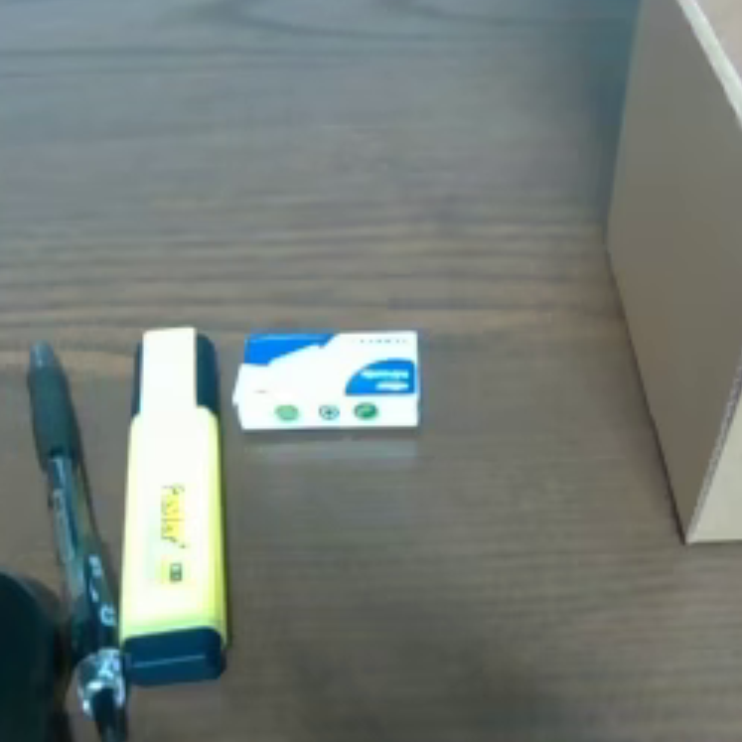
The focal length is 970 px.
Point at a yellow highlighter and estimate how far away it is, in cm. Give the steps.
Location: (171, 508)
Endpoints: (126, 506), (222, 506)
Size in the image = 222 − 126 = 96 px
Physical size ≈ 2.5 cm
Distance = focal length × physical size ÷ size in the image = 970 × 2.5 ÷ 96 = 25.3 cm
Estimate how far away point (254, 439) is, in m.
0.287
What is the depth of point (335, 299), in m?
0.324
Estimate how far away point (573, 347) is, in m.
0.306
